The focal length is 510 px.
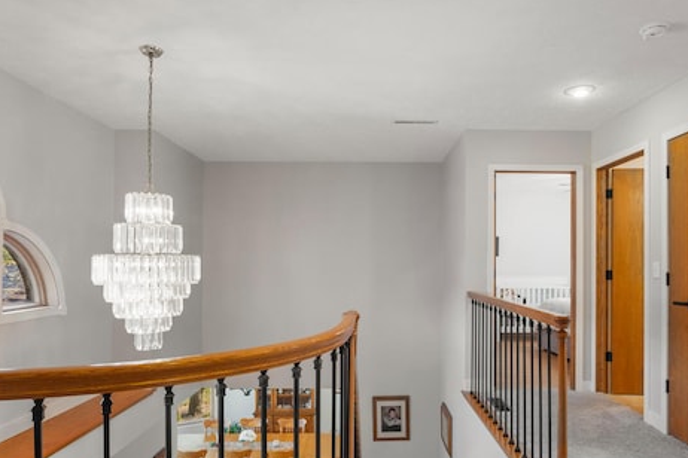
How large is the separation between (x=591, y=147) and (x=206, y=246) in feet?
15.6

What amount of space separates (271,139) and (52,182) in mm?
2116

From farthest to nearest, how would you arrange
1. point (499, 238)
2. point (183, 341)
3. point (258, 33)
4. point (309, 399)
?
point (499, 238)
point (309, 399)
point (183, 341)
point (258, 33)

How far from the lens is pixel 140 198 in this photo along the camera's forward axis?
11.5ft

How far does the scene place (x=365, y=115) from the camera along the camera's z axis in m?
4.56

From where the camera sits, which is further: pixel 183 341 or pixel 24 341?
pixel 183 341

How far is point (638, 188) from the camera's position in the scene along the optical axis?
183 inches

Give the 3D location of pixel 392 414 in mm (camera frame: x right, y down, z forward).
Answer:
(650, 2475, 6682)

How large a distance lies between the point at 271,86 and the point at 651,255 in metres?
3.11

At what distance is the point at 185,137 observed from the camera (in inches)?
220

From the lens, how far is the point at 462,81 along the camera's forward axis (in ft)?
11.9

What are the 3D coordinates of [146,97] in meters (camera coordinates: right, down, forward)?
(-1.53, -1.02, 4.20)

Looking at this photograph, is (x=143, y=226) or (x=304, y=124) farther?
(x=304, y=124)

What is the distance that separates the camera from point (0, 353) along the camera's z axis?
144 inches

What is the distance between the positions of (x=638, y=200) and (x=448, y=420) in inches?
122

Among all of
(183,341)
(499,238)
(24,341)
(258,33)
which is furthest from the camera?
(499,238)

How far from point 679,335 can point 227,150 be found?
4.99m

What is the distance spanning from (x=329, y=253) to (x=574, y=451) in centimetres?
423

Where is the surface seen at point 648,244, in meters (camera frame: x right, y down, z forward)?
(2.34, 0.12, 3.80)

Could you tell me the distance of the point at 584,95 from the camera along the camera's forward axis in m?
3.84

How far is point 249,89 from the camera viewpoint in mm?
3919

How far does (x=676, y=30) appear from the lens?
2.76 m

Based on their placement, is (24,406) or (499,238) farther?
(499,238)
